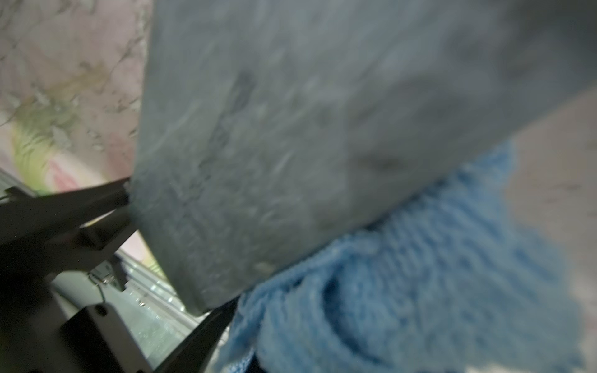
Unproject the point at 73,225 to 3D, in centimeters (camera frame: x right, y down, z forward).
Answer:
(-10.7, 1.9, 10.1)

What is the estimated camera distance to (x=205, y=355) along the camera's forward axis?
3.35 inches

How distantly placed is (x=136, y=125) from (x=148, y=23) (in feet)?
0.188

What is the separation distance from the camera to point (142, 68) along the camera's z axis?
0.105m

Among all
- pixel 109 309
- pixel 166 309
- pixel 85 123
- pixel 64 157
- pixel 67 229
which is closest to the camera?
pixel 67 229

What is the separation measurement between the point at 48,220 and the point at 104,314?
6.2 cm

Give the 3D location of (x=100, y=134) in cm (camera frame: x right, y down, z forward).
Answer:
(-13.6, -3.2, 14.6)

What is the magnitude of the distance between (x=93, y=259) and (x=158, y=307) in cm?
18.9

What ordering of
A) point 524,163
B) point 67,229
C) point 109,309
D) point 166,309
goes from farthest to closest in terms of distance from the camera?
1. point 166,309
2. point 109,309
3. point 67,229
4. point 524,163

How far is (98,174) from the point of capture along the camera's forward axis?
0.175m

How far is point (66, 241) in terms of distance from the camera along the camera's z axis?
0.353 feet

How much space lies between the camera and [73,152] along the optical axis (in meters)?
0.173

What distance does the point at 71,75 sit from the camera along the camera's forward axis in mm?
129

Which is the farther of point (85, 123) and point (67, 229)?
point (85, 123)

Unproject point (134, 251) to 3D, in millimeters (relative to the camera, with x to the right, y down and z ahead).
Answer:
(-174, 68, 226)

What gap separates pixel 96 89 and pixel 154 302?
0.252m

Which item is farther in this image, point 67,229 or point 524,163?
point 67,229

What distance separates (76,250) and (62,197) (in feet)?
0.122

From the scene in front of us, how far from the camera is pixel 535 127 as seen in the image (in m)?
0.061

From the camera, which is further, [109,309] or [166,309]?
[166,309]

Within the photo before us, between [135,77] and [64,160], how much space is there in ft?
0.489

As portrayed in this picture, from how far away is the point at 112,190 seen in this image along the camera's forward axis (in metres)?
0.104

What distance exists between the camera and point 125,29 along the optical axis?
98mm
